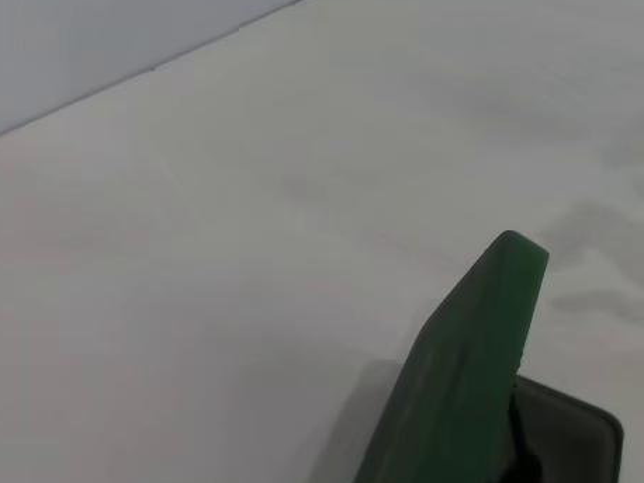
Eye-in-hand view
**Which of the two, the spot at (325, 386) or the spot at (340, 96), is further from the camera?**
the spot at (340, 96)

**What is the depth value of the spot at (380, 393) in centimeters? No need to be exact.**
33 centimeters

**What's the depth to the spot at (137, 38) in centimeters? No need to be exact.**
46 centimeters

**Let me know whether the spot at (561, 239) is farther from the camera than 30 centimeters.**
yes

**Need the closer of the spot at (51, 160) and the spot at (360, 75) to the camera.**
the spot at (51, 160)

**how far the spot at (325, 386) from the spot at (380, 393)
Measure in centimeters. No need to be exact.**
2 centimeters

